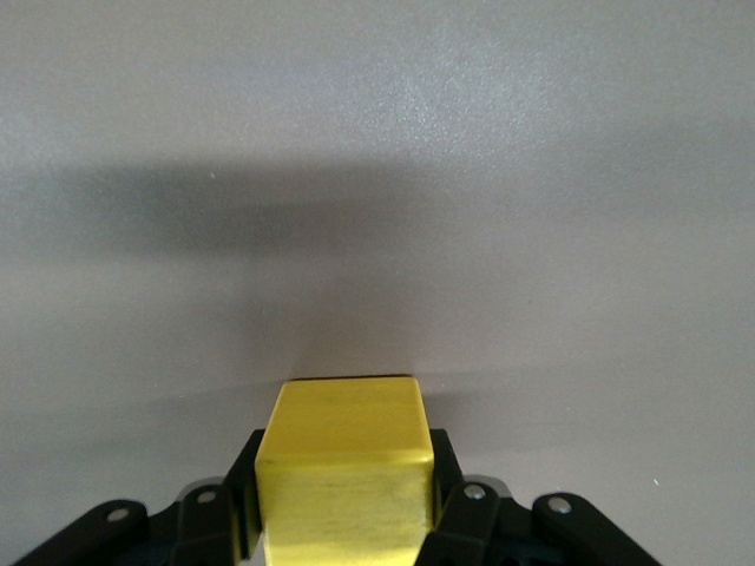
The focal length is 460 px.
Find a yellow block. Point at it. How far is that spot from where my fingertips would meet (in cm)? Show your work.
Where the fingertips would meet: at (350, 450), depth ≈ 16.4 cm
Yellow block: at (345, 456), depth ≈ 12.9 cm
Ahead = object depth − fingertip depth = 12.9 − 16.4 = -3.5 cm
Right of the fingertips ≈ 0.1 cm
Down from the fingertips ≈ -1.1 cm
Straight-line distance = √(ahead² + right² + down²) = √((-3.5)² + 0.1² + (-1.1)²) = 3.7 cm
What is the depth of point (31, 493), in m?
0.17
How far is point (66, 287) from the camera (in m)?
0.15
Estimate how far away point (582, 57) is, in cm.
14.4
